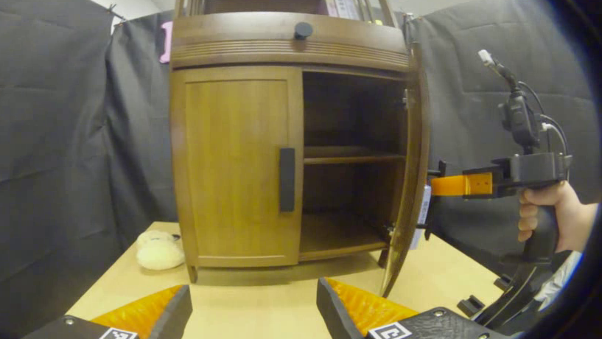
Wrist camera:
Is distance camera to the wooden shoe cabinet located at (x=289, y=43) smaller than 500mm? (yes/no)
yes

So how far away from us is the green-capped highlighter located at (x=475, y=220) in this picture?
not in frame

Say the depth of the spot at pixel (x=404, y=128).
around 542mm

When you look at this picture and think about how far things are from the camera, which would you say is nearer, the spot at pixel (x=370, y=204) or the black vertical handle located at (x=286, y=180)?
the black vertical handle located at (x=286, y=180)

